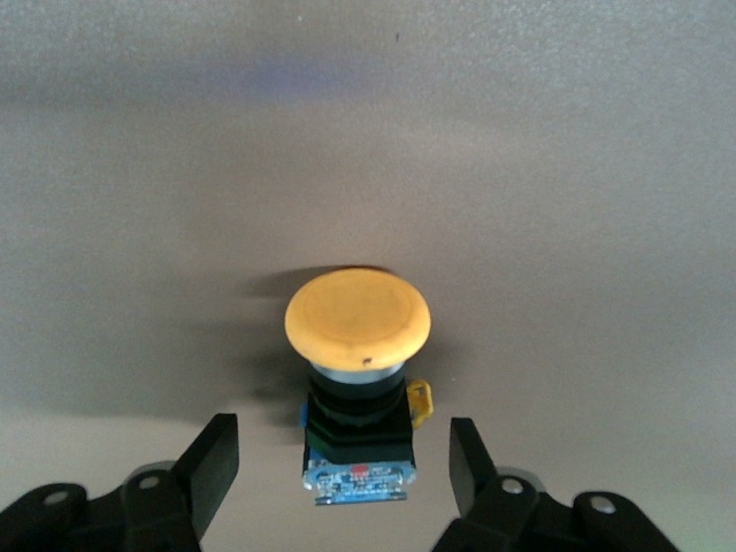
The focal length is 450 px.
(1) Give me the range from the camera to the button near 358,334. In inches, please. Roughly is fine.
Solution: 4
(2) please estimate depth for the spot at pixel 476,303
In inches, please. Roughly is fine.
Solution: 5
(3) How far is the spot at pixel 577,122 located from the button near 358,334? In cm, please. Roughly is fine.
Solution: 8
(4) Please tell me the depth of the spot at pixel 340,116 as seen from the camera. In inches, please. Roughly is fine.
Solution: 4
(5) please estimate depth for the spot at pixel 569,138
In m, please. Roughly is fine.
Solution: 0.11
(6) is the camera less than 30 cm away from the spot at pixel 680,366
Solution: yes
